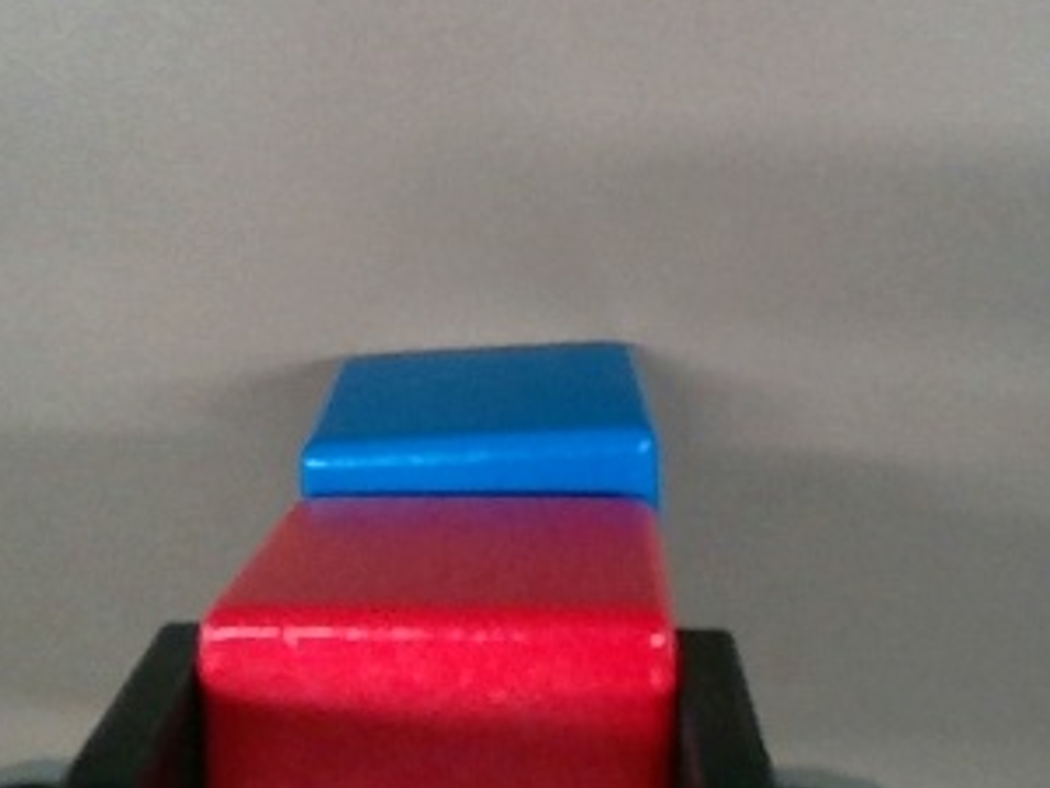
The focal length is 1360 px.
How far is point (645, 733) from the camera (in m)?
0.143
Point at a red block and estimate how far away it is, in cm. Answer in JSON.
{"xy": [435, 765], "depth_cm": 14.4}
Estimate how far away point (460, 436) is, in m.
0.191
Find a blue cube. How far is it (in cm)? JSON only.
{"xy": [484, 422], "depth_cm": 19.5}
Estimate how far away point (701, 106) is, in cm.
22.8
